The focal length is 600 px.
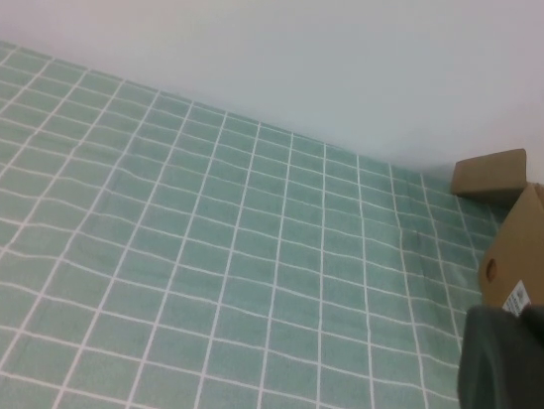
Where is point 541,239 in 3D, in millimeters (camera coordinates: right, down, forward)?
(247, 32, 548)

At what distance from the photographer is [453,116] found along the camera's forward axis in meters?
0.792

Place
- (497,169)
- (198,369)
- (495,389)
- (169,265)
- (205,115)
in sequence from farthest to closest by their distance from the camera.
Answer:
1. (205,115)
2. (497,169)
3. (169,265)
4. (198,369)
5. (495,389)

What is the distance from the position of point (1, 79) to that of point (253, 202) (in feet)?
1.170

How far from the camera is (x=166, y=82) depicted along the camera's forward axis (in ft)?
2.731

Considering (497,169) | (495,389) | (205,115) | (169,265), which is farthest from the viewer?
(205,115)

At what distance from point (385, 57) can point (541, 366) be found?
710 millimetres

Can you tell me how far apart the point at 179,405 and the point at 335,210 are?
0.331 meters

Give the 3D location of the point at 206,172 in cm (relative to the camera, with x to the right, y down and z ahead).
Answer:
(-7.7, -3.8, 70.5)

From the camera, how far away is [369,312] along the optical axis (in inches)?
22.62

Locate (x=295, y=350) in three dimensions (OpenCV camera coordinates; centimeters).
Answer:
(2.1, 12.6, 51.3)

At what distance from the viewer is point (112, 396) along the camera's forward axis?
0.436 metres

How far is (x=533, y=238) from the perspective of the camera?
1.844ft

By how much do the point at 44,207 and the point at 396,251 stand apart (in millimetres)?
373

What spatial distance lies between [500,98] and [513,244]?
0.823 feet

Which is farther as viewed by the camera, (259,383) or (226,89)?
(226,89)

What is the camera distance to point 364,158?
0.833 meters

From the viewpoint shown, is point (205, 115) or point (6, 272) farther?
point (205, 115)

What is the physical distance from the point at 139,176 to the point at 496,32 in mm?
450

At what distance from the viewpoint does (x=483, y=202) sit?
804 millimetres

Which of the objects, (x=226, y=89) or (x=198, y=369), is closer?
(x=198, y=369)

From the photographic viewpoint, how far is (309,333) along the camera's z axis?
0.534m

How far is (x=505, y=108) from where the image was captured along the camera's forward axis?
775mm
